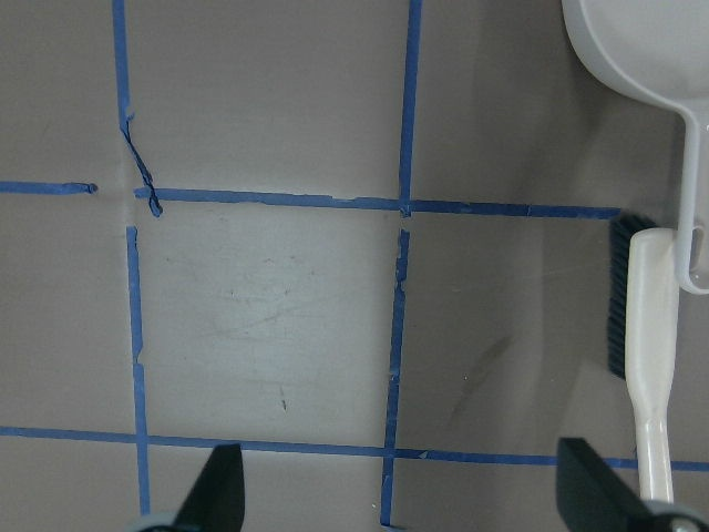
* **offset from gripper axis to the handle at 654,288:** right 21.7 centimetres; up 1.4 centimetres
